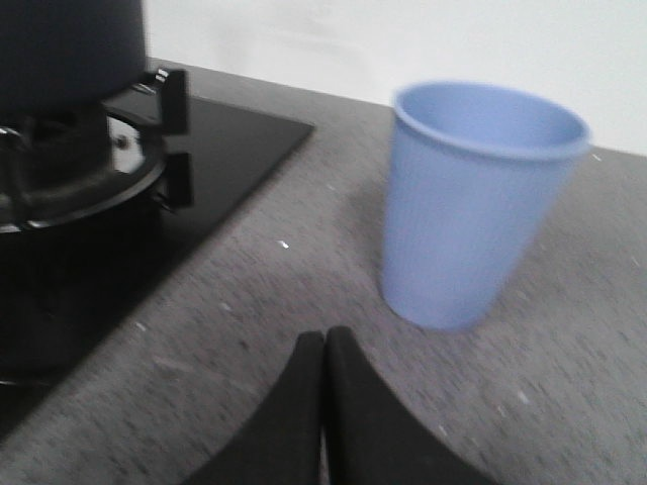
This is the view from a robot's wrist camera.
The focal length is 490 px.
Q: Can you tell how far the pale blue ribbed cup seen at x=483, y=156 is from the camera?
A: Roughly 0.178m.
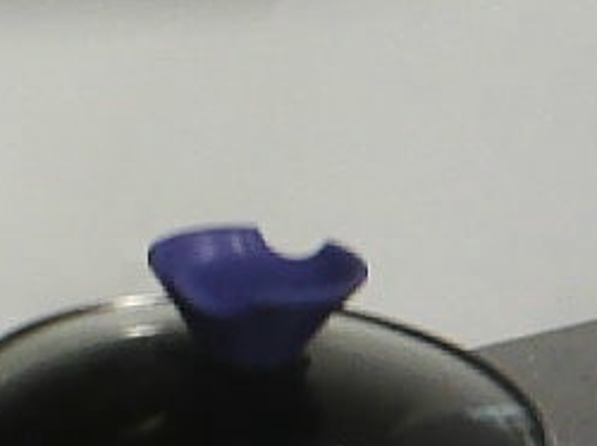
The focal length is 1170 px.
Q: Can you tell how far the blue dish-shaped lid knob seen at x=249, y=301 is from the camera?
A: Roughly 0.311m.
